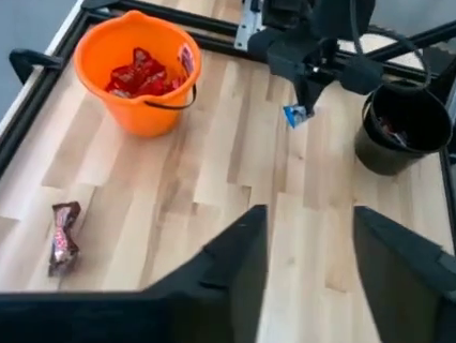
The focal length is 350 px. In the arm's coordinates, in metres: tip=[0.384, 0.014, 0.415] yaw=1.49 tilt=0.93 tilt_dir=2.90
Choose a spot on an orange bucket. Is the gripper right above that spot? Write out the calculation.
Orange bucket: at (147, 114)
Where the gripper would land: (222, 342)
Error right in the image ≈ -0.137 m
Error up in the image ≈ 0.277 m
Image right, in the arm's axes = (cos(yaw), sin(yaw)) = (cos(1.49), sin(1.49)) = (0.081, 0.997)
Image up, in the arm's axes = (-sin(yaw), cos(yaw)) = (-0.997, 0.081)
Move = error right * image right + error up * image up = -0.137 * (0.081, 0.997) + 0.277 * (-0.997, 0.081) = (-0.287, -0.114) m
Target = tip + move = (0.384, 0.014) + (-0.287, -0.114) = (0.097, -0.100) m
Distance to move = sqrt((-0.287)^2 + (-0.114)^2) = 0.309 m
Lined up (within 0.02 m)? 0.309 >= 0.02, so no
